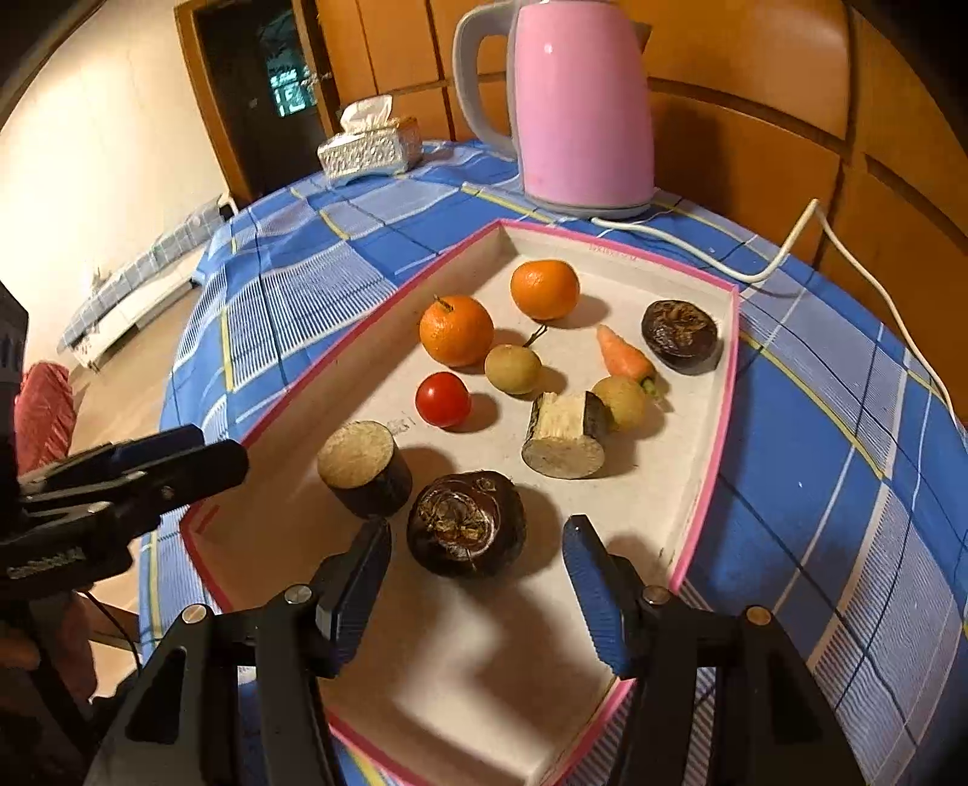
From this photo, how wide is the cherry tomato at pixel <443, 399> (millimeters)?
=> About 25 millimeters
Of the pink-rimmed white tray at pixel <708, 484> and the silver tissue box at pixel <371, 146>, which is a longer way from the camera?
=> The silver tissue box
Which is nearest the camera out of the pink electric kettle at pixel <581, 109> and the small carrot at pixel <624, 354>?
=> The small carrot
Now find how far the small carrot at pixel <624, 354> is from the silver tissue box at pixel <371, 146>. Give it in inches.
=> About 24.1 inches
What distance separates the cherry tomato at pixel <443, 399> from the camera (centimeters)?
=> About 16.8 centimeters
